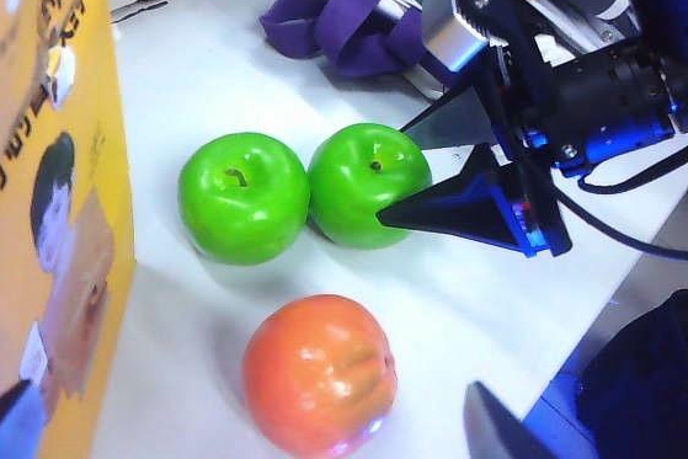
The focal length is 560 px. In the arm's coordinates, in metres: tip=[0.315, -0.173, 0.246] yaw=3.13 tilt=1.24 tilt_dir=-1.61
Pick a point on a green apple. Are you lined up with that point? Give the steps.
Green apple: pixel (369, 166)
Where the gripper would land if lowered vertically: below the picture
Gap right in the picture ≈ 0.065 m
Gap up in the picture ≈ 0.198 m
Picture right, in the arm's axes = (cos(yaw), sin(yaw)) = (cos(3.13), sin(3.13)) = (-1.000, 0.012)
Picture up, in the arm's axes = (-sin(yaw), cos(yaw)) = (-0.012, -1.000)
Move = gap right × picture right + gap up × picture up = 0.065 × (-1.000, 0.012) + 0.198 × (-0.012, -1.000) = (-0.067, -0.197) m
New position = tip + move = (0.315, -0.173) + (-0.067, -0.197) = (0.248, -0.370) m
Length of the move = √((-0.067)² + (-0.197)²) = 0.208 m
Lined up (within 0.02 m)? 0.208 ≥ 0.02, so no
